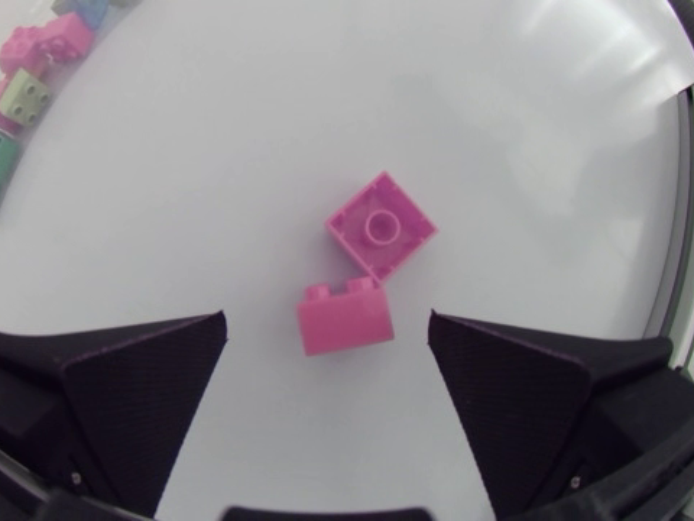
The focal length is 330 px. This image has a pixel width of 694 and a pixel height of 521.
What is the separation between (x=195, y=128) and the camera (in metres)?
0.142

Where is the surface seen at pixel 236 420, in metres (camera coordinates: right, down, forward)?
(-0.052, 0.078, 0.138)

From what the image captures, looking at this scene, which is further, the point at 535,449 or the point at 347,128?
the point at 347,128

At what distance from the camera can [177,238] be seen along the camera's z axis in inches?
5.50

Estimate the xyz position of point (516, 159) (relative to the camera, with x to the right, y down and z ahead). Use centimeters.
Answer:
(9.0, -5.1, 15.0)

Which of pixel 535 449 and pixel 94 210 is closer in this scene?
pixel 535 449

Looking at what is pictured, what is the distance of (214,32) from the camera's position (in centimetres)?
14.4

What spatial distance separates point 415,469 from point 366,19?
0.244m

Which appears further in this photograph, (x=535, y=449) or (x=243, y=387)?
(x=243, y=387)

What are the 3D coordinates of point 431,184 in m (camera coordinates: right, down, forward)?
(0.040, -0.035, 0.147)

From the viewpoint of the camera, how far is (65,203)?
5.34 inches

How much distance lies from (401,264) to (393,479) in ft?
0.372

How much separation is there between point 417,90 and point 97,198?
18.0cm

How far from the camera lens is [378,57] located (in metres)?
0.148

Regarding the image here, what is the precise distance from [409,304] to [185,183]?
0.392 feet

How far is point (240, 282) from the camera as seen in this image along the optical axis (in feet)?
0.462

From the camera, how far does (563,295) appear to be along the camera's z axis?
14.9 cm

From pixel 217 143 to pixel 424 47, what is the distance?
0.405 feet

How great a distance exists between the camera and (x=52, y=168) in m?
0.135

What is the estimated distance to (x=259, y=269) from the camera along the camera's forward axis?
0.141 metres
